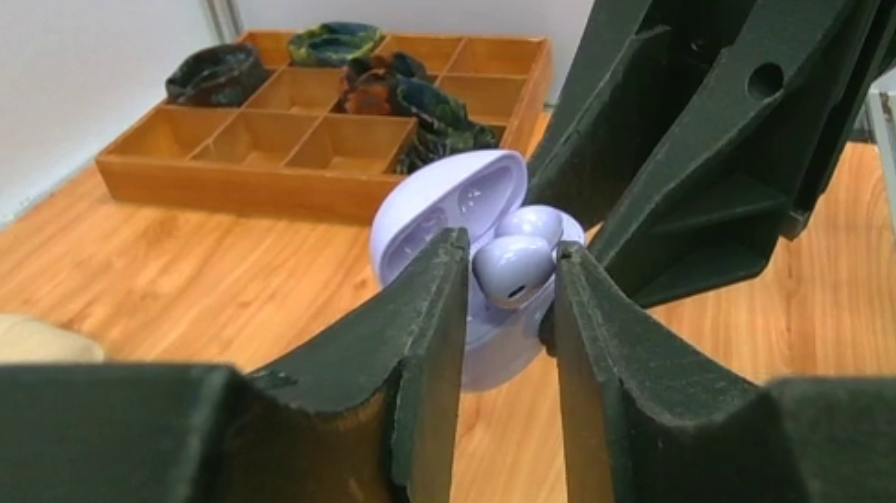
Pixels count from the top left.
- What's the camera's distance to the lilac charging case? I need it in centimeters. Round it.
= 16
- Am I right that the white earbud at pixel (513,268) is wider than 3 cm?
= Nope
